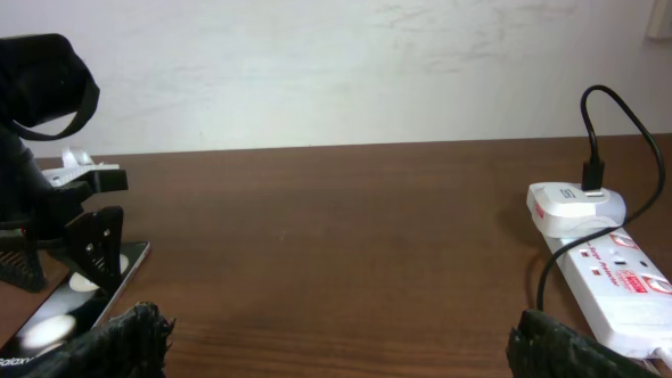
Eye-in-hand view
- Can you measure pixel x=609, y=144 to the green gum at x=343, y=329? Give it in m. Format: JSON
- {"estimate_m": null}
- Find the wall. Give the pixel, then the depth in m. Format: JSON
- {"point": [321, 64], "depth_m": 0.567}
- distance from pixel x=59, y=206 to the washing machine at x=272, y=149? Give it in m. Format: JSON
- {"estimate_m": null}
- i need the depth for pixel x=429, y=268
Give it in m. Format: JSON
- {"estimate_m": 0.351}
